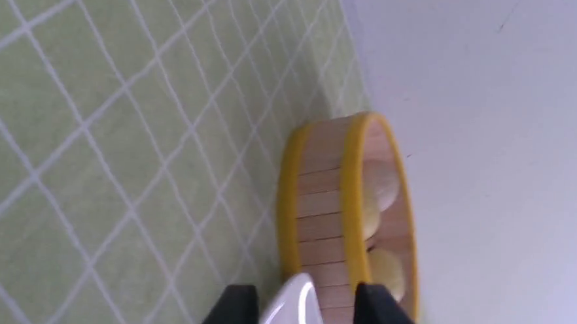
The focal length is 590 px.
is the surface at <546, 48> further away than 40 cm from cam Yep
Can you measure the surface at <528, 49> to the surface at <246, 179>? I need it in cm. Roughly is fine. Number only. 44
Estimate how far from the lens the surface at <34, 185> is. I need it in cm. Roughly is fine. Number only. 24
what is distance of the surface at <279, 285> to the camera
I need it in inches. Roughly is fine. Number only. 18
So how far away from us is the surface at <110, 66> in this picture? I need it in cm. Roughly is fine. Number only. 30
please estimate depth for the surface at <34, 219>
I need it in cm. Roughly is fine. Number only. 24
